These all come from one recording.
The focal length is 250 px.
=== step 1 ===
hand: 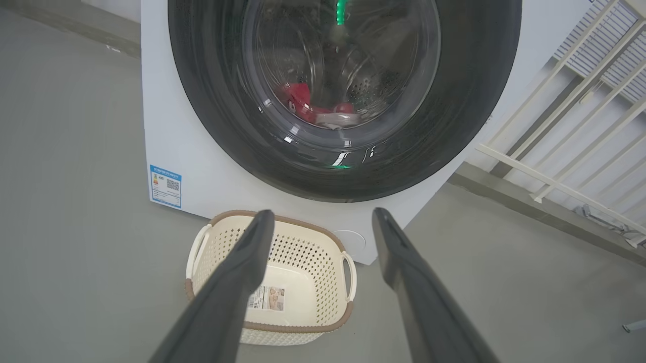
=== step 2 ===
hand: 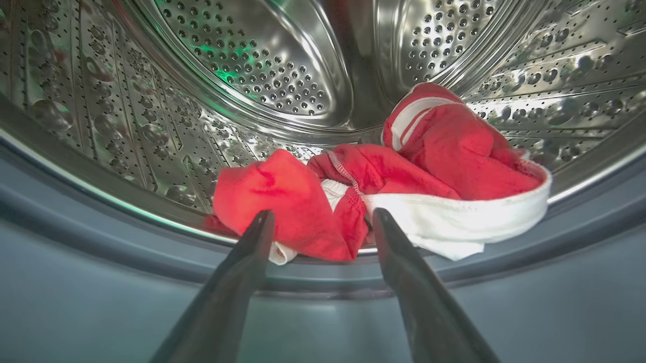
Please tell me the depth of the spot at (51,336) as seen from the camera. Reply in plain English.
The spot at (51,336) has a depth from the camera of 10cm.

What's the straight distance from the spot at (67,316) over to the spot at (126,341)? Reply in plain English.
The straight-line distance between the spot at (67,316) and the spot at (126,341) is 3cm.

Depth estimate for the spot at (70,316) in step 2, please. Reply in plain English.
The camera sees the spot at (70,316) in step 2 at a depth of 10cm.

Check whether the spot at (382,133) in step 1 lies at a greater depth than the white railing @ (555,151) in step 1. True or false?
False.

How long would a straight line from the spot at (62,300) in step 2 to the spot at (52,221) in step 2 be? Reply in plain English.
Straight-line distance, the spot at (62,300) in step 2 to the spot at (52,221) in step 2: 4cm.

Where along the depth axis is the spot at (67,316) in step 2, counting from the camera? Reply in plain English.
Measured from the camera, the spot at (67,316) in step 2 is 10cm away.

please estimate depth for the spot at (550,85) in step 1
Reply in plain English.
From the look of it, the spot at (550,85) in step 1 is 117cm from the camera.

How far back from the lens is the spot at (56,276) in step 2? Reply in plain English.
From where the picture was taken, the spot at (56,276) in step 2 is about 11cm away.

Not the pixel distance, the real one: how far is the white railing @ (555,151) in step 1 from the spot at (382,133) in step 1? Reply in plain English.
In the real scene, the white railing @ (555,151) in step 1 and the spot at (382,133) in step 1 are separated by 141cm, point to point.

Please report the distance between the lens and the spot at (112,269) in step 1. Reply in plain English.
In camera coordinates, the spot at (112,269) in step 1 has a depth of 46cm.

